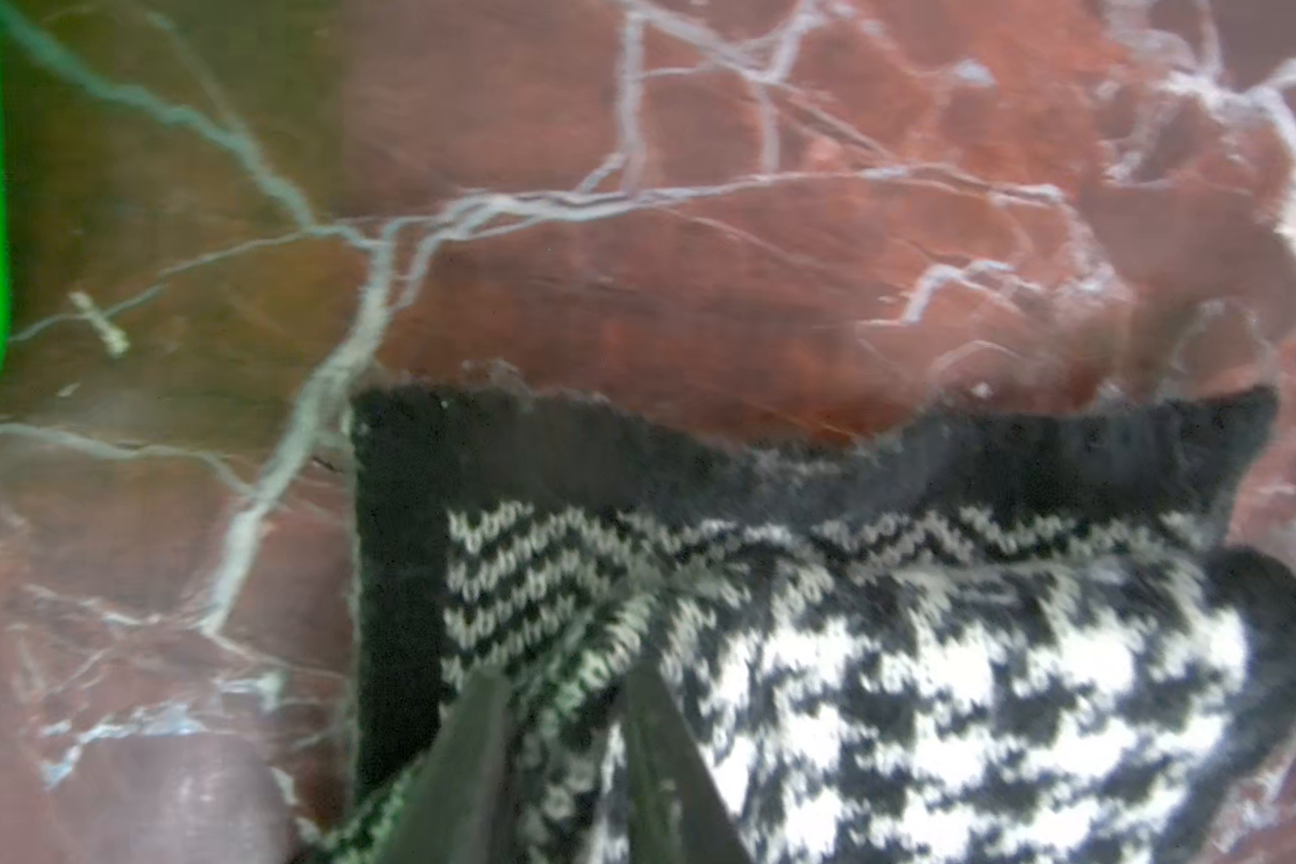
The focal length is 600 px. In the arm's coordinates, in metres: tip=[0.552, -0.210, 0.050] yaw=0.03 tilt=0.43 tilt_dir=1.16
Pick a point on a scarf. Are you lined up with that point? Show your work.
Scarf: pixel (873, 658)
Spot straight below the gripper: (540, 607)
Error right in the image ≈ 0.068 m
Error up in the image ≈ -0.011 m
Image right, in the arm's axes = (cos(yaw), sin(yaw)) = (cos(0.03), sin(0.03)) = (1.000, 0.030)
Image up, in the arm's axes = (-sin(yaw), cos(yaw)) = (-0.030, 1.000)
Move = error right * image right + error up * image up = 0.068 * (1.000, 0.030) + (-0.011) * (-0.030, 1.000) = (0.068, -0.009) m
Goal = tip + move = (0.552, -0.210) + (0.068, -0.009) = (0.620, -0.219) m
Distance to move = sqrt(0.068^2 + (-0.009)^2) = 0.069 m
Lined up (within 0.02 m)? 0.069 >= 0.02, so no
